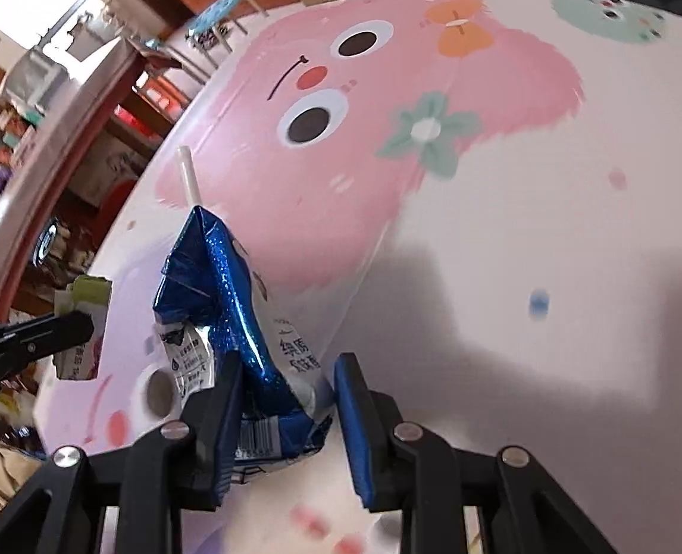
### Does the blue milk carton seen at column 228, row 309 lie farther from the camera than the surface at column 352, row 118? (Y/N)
N

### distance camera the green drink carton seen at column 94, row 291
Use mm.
168 millimetres

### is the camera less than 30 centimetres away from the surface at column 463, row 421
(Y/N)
Y

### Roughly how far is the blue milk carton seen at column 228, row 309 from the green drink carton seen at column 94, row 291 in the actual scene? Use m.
0.107 metres

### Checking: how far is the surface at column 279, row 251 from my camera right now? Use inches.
9.7 inches

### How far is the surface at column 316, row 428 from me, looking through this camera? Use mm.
104 millimetres

